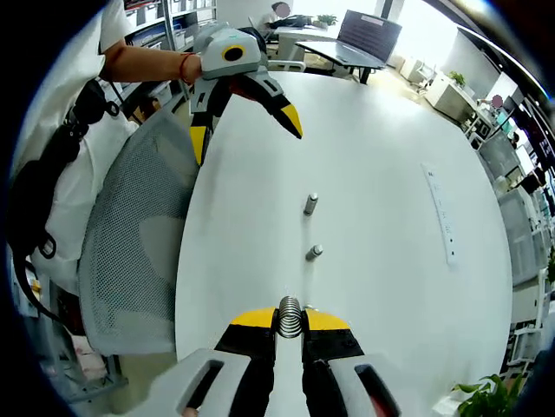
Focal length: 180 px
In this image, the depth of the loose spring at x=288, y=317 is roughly 100 mm.
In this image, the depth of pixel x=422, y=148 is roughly 438 mm.
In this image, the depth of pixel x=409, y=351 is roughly 233 mm.
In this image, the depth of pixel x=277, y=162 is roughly 365 mm.
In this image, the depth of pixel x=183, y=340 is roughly 229 mm.
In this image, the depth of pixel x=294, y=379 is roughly 219 mm.
